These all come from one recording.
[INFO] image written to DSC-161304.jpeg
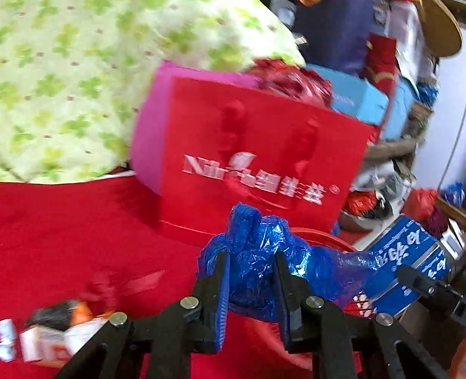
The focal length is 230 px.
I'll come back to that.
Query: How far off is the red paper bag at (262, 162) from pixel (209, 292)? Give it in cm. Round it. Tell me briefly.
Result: About 32 centimeters.
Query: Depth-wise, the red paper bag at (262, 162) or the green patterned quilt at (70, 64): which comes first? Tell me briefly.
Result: The red paper bag, by the look of it.
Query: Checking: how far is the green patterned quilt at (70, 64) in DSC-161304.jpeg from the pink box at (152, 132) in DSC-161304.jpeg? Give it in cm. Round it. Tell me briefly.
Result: Around 57 centimeters, point to point.
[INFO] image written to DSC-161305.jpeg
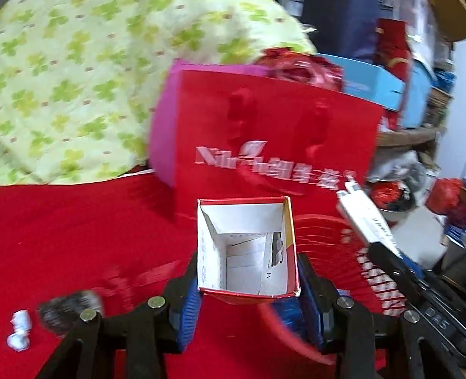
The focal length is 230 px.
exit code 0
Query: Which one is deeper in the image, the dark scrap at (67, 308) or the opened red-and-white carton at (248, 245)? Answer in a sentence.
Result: The dark scrap sits farther back.
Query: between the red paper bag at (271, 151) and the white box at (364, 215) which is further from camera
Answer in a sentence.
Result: The red paper bag is more distant.
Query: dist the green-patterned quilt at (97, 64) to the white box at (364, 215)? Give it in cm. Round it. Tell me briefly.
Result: Around 104 centimeters, point to point.
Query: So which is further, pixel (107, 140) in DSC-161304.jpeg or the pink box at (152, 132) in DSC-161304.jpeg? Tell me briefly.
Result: Pixel (107, 140) in DSC-161304.jpeg, by depth.
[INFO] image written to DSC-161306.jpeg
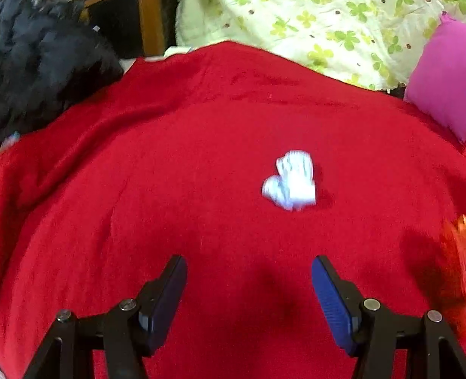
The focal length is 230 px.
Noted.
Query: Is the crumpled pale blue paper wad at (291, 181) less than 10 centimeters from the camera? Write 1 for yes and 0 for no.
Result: 0
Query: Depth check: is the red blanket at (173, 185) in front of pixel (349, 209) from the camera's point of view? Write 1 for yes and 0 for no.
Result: 0
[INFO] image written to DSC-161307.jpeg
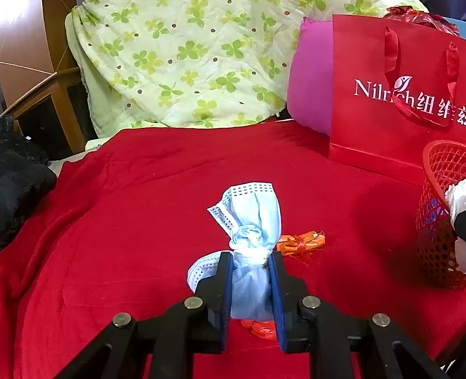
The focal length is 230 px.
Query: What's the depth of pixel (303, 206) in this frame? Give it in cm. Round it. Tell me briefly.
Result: Around 40 centimeters.
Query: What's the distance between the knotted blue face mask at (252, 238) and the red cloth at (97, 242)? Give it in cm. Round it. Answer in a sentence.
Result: I'd say 44 centimeters.
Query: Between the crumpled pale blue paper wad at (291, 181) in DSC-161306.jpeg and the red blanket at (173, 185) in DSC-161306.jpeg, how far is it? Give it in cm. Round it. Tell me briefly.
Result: Somewhere around 14 centimeters.
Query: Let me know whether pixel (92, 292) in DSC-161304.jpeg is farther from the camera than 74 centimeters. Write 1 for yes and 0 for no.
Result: 0
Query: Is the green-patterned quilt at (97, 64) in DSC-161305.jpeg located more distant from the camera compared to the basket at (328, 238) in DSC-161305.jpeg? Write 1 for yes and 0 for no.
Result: 1
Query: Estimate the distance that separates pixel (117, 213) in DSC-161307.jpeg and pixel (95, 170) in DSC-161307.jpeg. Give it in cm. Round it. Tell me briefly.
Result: About 21 centimeters.
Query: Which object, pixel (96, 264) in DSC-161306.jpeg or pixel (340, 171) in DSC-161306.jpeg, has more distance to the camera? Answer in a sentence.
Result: Pixel (340, 171) in DSC-161306.jpeg is farther.
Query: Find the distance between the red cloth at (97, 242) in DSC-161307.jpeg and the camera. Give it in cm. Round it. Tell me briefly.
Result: Roughly 43 centimeters.
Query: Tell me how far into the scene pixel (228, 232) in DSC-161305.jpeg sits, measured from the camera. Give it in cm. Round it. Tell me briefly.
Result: 13 centimeters.
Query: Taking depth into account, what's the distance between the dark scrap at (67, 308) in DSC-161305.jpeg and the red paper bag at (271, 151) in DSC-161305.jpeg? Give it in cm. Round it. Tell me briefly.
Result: Approximately 42 centimeters.
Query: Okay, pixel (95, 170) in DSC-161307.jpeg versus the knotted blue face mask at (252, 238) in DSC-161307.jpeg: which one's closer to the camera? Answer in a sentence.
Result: The knotted blue face mask at (252, 238) in DSC-161307.jpeg is nearer the lens.
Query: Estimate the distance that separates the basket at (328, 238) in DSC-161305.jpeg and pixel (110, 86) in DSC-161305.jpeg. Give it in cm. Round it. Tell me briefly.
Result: Roughly 96 centimeters in a straight line.
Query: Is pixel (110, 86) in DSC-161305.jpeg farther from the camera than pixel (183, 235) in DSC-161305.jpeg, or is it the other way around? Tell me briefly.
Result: Probably pixel (110, 86) in DSC-161305.jpeg.
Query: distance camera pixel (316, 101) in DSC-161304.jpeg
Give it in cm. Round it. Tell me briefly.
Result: Estimated at 46 centimeters.
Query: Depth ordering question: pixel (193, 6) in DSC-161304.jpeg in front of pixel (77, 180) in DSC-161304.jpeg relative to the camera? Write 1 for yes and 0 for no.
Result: 1
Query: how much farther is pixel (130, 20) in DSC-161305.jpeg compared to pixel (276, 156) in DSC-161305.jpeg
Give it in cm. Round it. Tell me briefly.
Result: 34 centimeters more distance.
